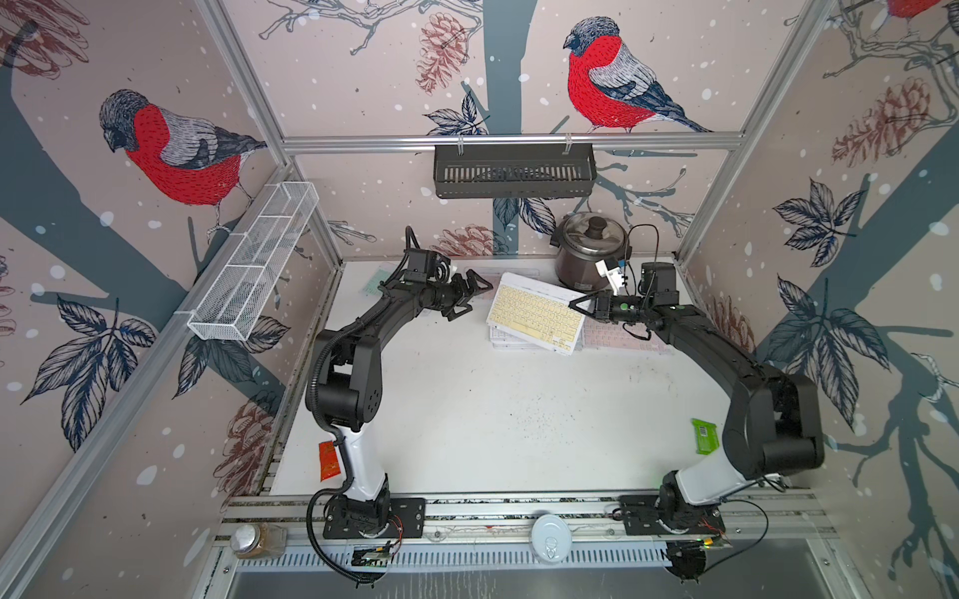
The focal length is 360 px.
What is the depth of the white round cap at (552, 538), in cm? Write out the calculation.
True span ≈ 7.7 cm
Endpoints: (531, 538), (572, 538)
Span in the image = 572 - 531 = 41 px
Depth = focal length × true span / span in the image = 360 × 7.7 / 41 = 67.6 cm
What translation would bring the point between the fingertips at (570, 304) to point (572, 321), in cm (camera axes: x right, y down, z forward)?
0.2, 3.7, -1.1
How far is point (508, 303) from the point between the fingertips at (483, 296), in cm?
6.8
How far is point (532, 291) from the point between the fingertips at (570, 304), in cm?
10.4
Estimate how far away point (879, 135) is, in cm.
59.9
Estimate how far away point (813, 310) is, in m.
0.74
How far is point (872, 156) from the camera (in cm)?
61.1
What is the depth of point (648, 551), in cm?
71.6
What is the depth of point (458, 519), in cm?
76.4
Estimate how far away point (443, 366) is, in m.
0.98
